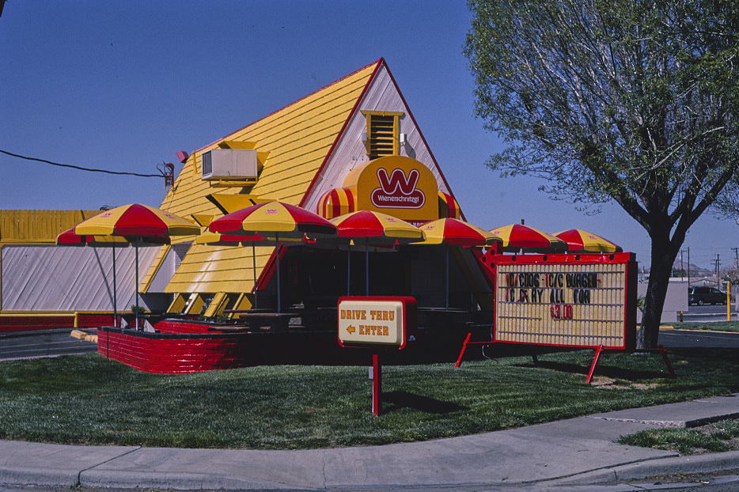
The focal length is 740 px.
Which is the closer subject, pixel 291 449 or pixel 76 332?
pixel 291 449

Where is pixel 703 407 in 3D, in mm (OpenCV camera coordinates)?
(4868, 2356, 10820)

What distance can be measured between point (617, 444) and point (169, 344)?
10.4 metres

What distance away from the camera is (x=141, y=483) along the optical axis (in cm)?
720

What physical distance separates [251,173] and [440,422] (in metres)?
17.8

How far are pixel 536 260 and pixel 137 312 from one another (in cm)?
1017

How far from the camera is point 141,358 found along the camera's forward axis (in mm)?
16969

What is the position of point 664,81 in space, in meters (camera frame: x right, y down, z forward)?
(5.45, -3.05, 13.75)

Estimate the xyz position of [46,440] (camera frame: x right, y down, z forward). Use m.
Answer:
(-3.87, 2.33, 8.90)

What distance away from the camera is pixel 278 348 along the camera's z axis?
16.3 metres

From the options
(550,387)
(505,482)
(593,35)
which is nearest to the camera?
(505,482)

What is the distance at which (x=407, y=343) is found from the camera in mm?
9469

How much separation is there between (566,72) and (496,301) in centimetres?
598

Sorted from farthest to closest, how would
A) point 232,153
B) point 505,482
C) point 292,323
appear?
point 232,153, point 292,323, point 505,482

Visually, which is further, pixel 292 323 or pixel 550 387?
pixel 292 323

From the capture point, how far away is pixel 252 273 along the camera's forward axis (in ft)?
73.6

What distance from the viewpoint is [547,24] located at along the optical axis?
17.0m

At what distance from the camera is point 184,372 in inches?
620

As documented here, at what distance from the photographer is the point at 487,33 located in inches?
691

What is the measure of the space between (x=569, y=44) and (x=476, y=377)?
819 centimetres

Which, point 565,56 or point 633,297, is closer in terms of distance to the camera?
point 633,297

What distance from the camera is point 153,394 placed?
11617 millimetres

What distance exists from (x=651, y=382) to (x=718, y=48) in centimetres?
642
